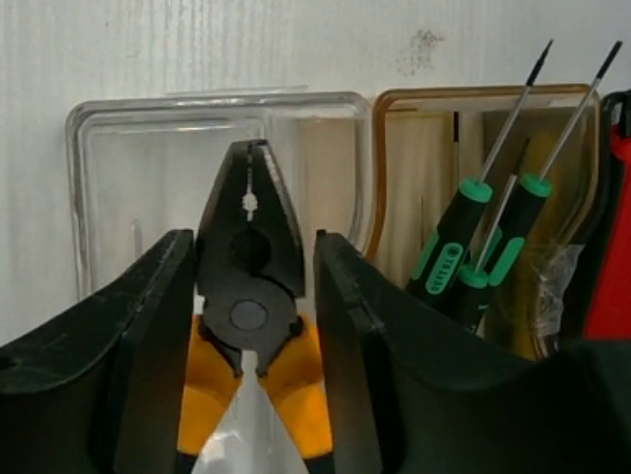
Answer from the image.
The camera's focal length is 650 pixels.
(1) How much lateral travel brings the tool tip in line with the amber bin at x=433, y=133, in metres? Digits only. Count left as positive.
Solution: -0.071
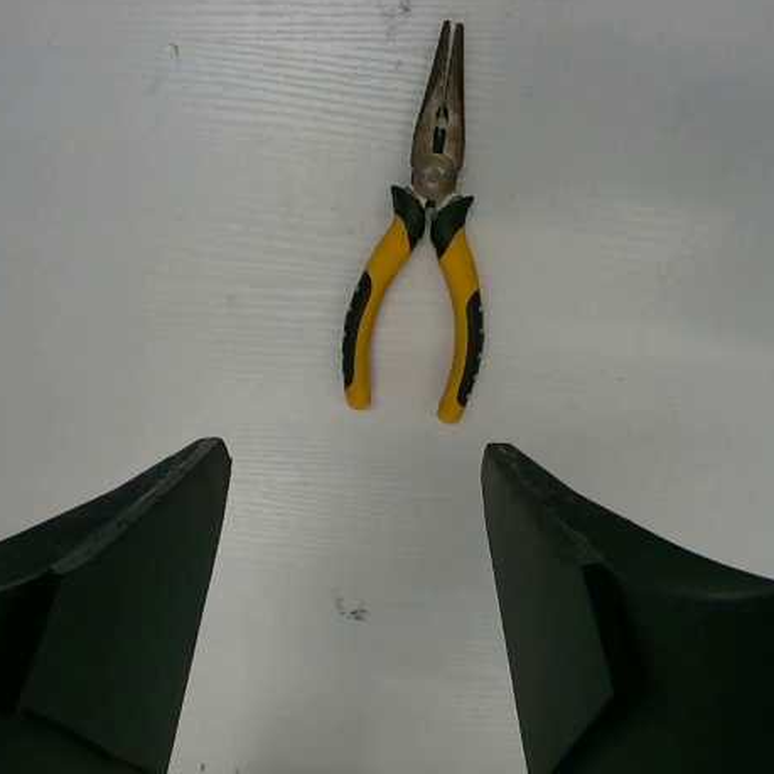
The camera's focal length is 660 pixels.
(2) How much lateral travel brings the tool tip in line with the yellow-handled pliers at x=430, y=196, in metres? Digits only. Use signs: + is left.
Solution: -0.026
